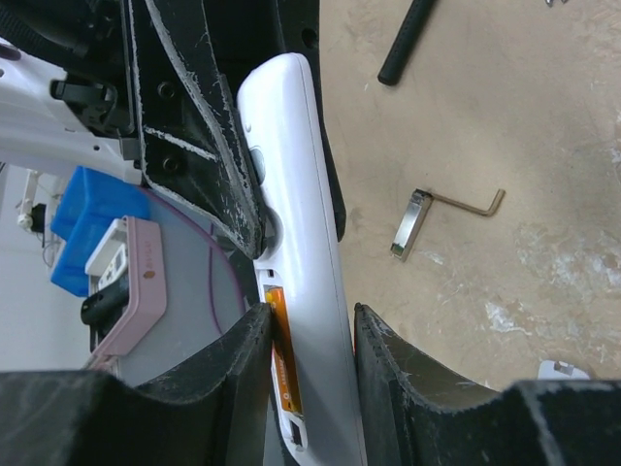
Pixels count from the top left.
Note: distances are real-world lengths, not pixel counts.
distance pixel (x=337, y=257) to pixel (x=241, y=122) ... 5.5 cm.
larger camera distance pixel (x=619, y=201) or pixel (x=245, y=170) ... Pixel (x=619, y=201).
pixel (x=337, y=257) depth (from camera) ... 13.1 cm.
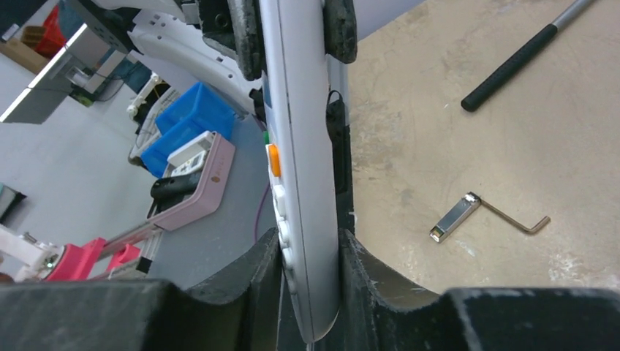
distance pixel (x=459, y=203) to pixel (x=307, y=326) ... 24.9 cm.
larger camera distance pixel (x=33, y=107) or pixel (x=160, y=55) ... Pixel (x=33, y=107).
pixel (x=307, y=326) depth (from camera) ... 11.5 cm.
